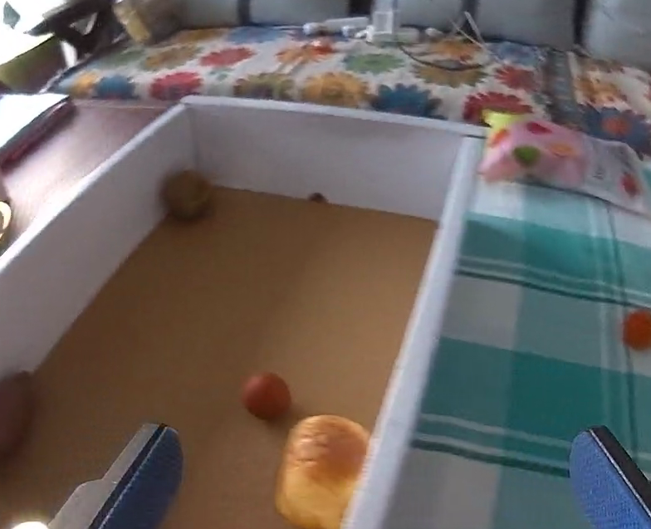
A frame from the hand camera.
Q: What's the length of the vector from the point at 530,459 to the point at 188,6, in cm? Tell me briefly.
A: A string stretched from the point at 530,459 to the point at 188,6 would measure 149.5cm.
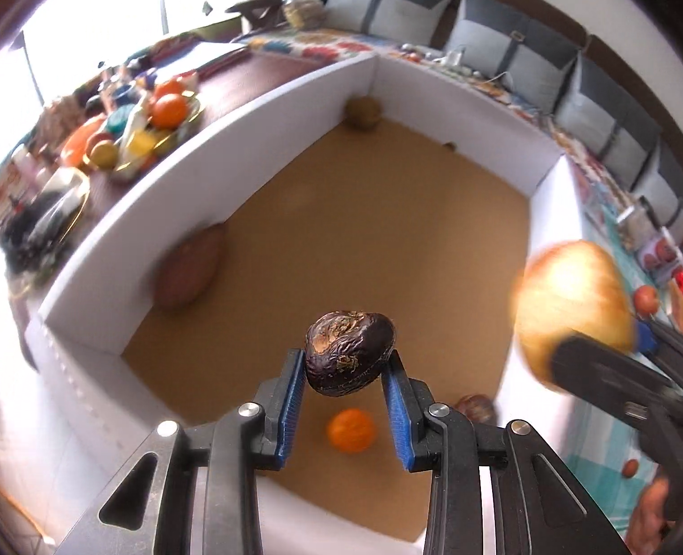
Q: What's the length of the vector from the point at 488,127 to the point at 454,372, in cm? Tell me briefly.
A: A string stretched from the point at 488,127 to the point at 454,372 would measure 31.3cm.
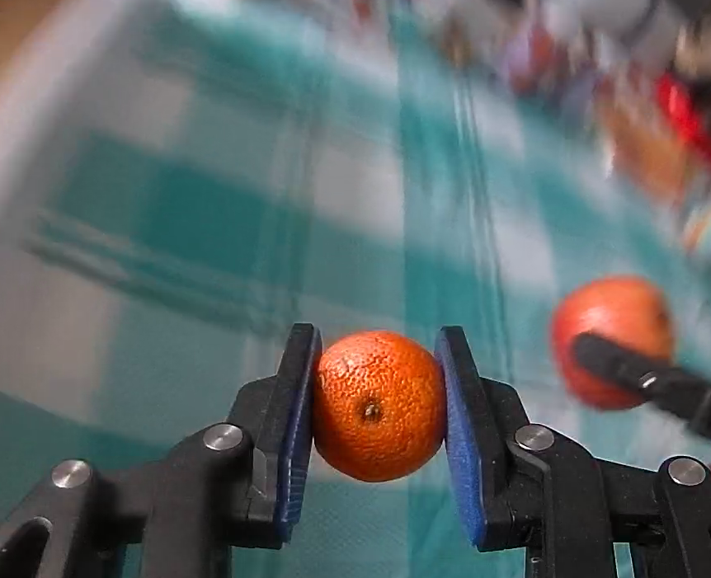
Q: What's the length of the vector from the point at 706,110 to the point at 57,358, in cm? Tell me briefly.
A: A string stretched from the point at 706,110 to the point at 57,358 would measure 169.8cm.
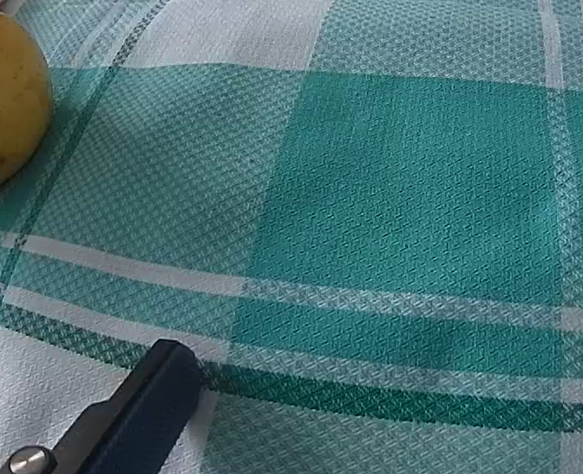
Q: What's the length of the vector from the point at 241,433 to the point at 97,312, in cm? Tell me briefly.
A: A string stretched from the point at 241,433 to the point at 97,312 would measure 5.1cm.
